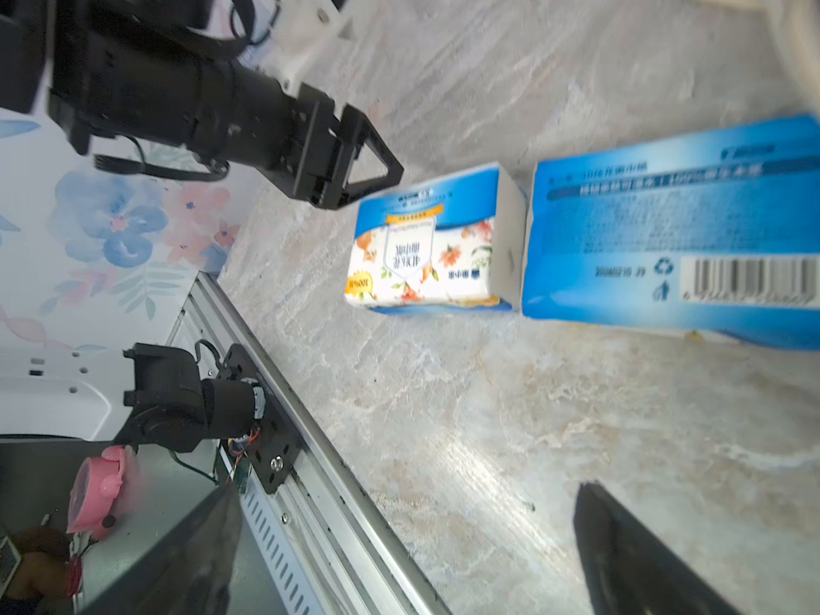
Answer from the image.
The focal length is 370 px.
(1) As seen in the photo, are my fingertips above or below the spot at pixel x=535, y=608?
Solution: above
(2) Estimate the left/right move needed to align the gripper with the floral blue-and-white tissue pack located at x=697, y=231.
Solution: 0.135 m to the right
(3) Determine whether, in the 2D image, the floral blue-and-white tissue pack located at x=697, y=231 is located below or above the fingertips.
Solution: above
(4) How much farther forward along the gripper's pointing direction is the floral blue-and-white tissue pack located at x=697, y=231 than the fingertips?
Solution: 0.112 m
